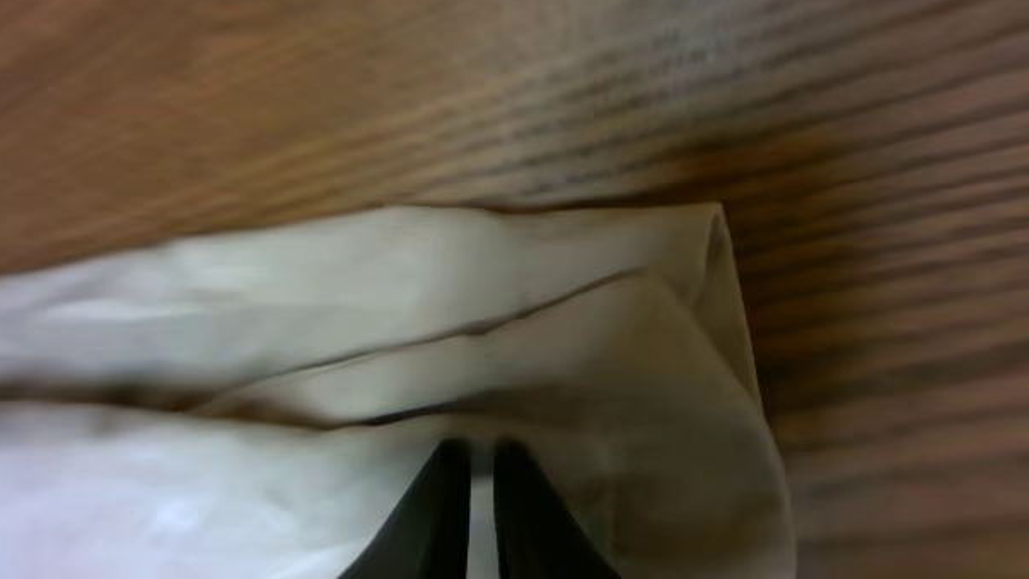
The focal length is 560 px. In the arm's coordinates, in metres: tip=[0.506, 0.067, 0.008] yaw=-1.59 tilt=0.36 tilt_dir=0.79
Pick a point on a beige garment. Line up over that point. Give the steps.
Beige garment: pixel (543, 325)
Spot straight below the gripper: (484, 461)
Error right in the image ≈ 0.010 m
Error up in the image ≈ 0.025 m
Image right, in the arm's axes = (cos(yaw), sin(yaw)) = (cos(-1.59), sin(-1.59)) = (-0.019, -1.000)
Image up, in the arm's axes = (-sin(yaw), cos(yaw)) = (1.000, -0.019)
Move = error right × image right + error up × image up = 0.010 × (-0.019, -1.000) + 0.025 × (1.000, -0.019) = (0.025, -0.010) m
Target = tip + move = (0.506, 0.067) + (0.025, -0.010) = (0.531, 0.057) m
Distance to move = √(0.025² + (-0.010)²) = 0.027 m
Lined up already (within 0.02 m)? 0.027 ≥ 0.02, so no
